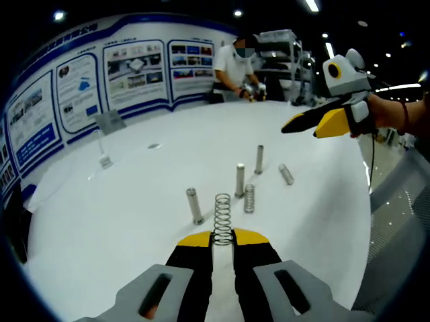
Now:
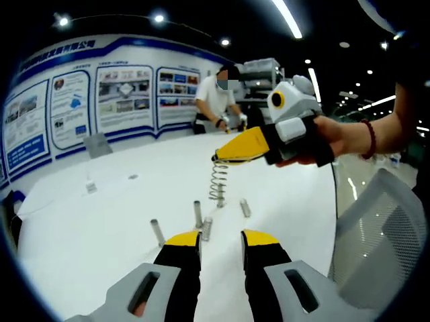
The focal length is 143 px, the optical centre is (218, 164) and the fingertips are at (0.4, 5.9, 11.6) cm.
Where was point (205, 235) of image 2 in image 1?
[248, 207]
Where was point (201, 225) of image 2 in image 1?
[241, 194]
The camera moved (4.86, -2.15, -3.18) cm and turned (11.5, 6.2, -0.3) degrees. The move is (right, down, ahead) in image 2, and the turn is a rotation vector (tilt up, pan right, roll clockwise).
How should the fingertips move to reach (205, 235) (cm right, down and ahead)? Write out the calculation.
Match in image 1: (248, 207)
Lens distortion: too large to triangulate
Depth ≈ 22.6 cm
Right of the camera ≈ -2.3 cm
Down from the camera ≈ 12.5 cm
From the fingertips = (right, down, depth) - fingertips = (-2.3, 12.5, 22.6) - (0.4, 5.9, 11.6) = (-2.7, 6.6, 11.0) cm
Would the fingertips close on that exact spot? no
